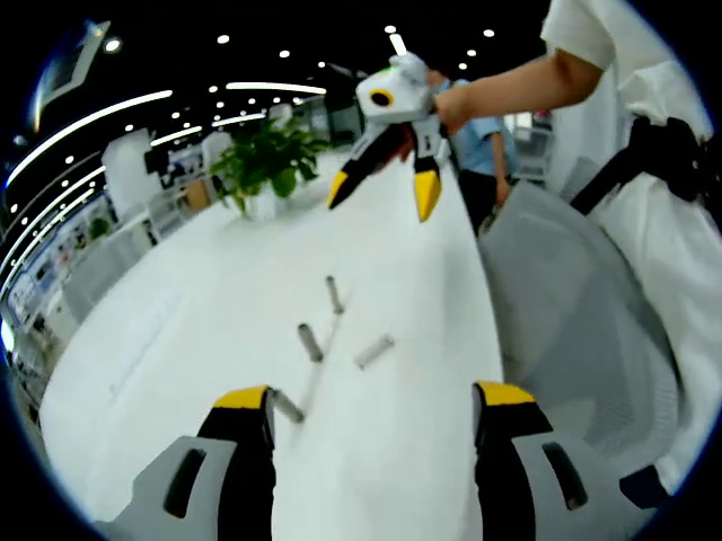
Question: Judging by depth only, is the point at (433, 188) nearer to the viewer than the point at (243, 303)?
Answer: yes

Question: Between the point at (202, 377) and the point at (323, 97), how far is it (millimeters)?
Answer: 5594 mm

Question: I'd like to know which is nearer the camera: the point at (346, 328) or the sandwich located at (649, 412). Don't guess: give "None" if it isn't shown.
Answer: None

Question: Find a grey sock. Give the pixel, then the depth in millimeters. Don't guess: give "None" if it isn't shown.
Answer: None

